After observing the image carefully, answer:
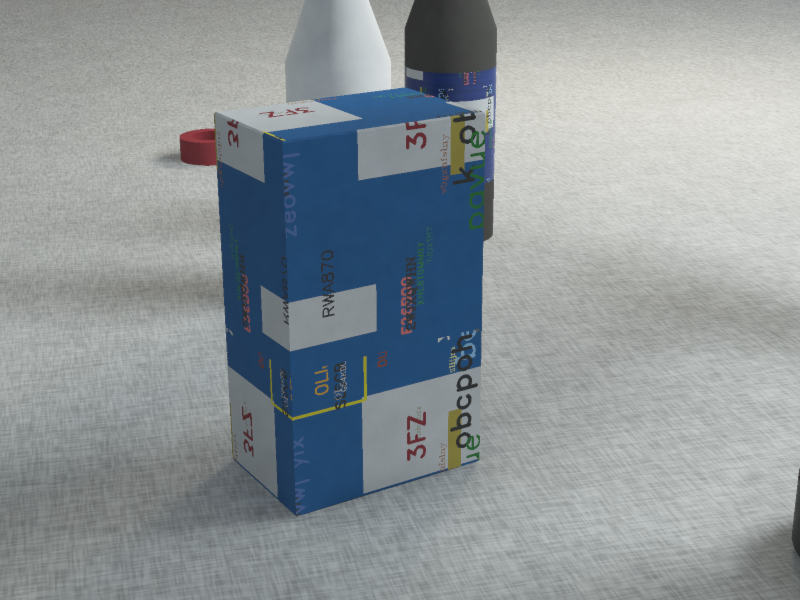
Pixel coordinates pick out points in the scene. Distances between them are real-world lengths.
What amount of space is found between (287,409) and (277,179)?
95 mm

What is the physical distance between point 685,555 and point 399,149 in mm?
193

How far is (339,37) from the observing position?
723 millimetres

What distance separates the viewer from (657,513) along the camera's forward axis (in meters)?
0.546

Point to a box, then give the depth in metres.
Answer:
(352, 290), 0.525 metres

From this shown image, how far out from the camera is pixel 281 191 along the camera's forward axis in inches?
19.59

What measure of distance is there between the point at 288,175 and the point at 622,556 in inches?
7.68

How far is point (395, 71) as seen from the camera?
4.772 ft

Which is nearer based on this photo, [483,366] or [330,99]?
[330,99]

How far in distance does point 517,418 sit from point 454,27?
302mm

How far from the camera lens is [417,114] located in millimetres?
530

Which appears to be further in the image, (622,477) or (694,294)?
(694,294)

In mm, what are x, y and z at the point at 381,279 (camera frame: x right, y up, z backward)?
(-7, 8, -531)

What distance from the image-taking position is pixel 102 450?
1.975 feet

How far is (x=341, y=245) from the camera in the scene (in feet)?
1.694

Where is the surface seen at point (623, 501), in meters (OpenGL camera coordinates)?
(0.094, -0.084, -0.556)

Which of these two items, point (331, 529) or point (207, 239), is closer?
point (331, 529)

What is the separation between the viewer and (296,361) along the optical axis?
1.710ft
